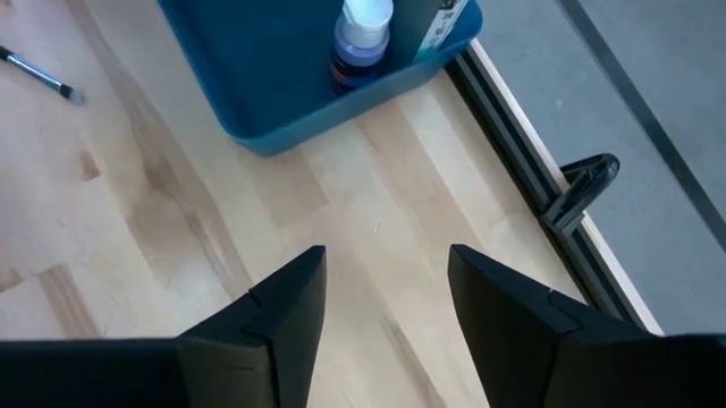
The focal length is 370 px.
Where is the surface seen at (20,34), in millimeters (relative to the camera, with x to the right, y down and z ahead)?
(-247, -121, 266)

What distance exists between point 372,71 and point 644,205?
4.666 ft

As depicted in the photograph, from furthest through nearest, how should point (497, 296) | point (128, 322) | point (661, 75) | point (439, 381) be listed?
point (661, 75)
point (439, 381)
point (128, 322)
point (497, 296)

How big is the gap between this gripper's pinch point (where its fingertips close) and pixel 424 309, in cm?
18.0

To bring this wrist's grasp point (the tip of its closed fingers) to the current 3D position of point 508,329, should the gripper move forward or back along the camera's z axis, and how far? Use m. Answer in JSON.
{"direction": "back", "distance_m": 0.037}

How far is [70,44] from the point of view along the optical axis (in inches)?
10.64

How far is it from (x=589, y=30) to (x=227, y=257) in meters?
1.605

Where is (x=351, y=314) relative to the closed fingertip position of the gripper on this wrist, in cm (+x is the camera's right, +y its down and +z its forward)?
(-1.8, 6.3, 15.7)

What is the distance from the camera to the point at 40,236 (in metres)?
0.246

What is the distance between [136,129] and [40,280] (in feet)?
0.388

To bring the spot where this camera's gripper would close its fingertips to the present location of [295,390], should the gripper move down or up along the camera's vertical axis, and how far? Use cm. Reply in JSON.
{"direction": "down", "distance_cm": 2.0}

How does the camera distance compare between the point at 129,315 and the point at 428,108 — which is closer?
the point at 129,315

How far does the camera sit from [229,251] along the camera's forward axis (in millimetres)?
262

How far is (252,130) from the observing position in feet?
0.913

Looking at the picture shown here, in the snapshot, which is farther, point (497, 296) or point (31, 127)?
point (31, 127)

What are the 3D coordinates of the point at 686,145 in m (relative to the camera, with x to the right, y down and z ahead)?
(1.197, -0.203, 1.340)

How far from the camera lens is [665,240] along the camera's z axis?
125.6cm

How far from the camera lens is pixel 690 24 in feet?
4.721

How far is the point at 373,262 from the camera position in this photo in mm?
275

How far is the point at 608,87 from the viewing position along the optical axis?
1.333m

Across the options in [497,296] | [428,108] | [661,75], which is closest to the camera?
[497,296]

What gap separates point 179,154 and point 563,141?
1.306 metres

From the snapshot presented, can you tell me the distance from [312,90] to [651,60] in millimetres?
1642

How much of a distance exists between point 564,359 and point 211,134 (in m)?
0.270

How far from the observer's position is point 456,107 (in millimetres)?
305

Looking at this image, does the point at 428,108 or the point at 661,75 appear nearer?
the point at 428,108

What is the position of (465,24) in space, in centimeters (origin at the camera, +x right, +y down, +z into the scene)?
(7.0, -11.9, 24.7)
